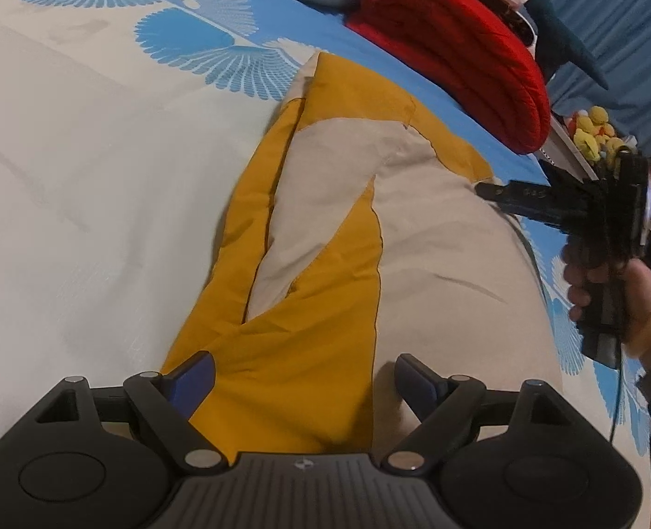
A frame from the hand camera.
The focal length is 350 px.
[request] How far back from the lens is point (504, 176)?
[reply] About 645 millimeters
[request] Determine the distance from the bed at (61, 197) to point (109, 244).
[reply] About 52 millimeters
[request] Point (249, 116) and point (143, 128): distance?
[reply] About 108 millimeters
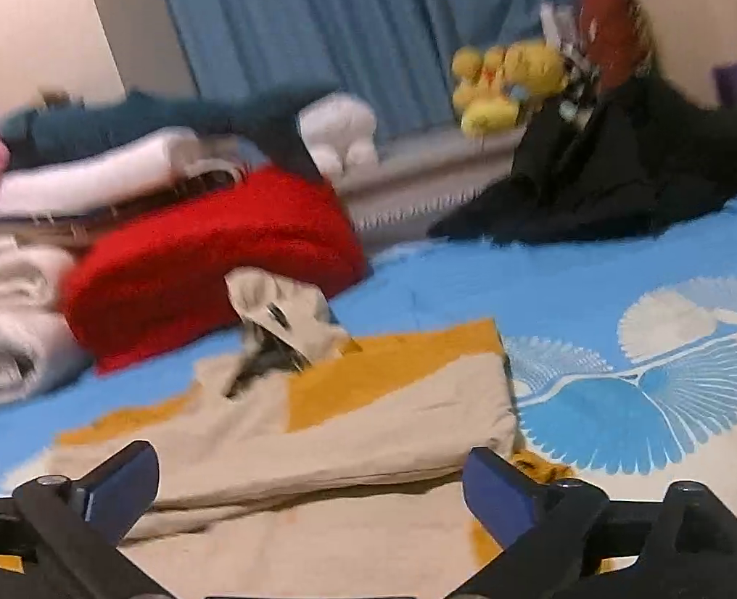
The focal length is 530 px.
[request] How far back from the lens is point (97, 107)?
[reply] About 1135 millimeters
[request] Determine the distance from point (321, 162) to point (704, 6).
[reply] About 1243 millimeters
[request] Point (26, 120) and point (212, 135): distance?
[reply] About 491 millimeters
